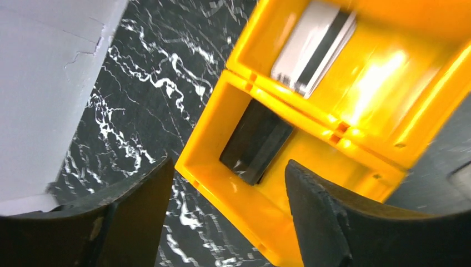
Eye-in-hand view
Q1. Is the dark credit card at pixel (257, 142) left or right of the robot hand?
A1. Measured against the claw, the dark credit card at pixel (257, 142) lies right.

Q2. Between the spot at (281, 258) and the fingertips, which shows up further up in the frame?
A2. The fingertips are further up in the frame.

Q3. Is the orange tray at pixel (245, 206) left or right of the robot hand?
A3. Measured against the claw, the orange tray at pixel (245, 206) lies right.

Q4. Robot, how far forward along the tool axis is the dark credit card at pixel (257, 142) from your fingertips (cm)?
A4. The forward distance from the fingertips along the gripper's pointing direction to the dark credit card at pixel (257, 142) is 9.3 centimetres.

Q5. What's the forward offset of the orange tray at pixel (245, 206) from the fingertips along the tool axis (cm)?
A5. Only counting the approach direction, the orange tray at pixel (245, 206) is forward of the fingertip plane by 1.9 centimetres.

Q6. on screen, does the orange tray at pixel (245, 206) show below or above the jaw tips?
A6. The orange tray at pixel (245, 206) appears below the jaw tips in the photo.

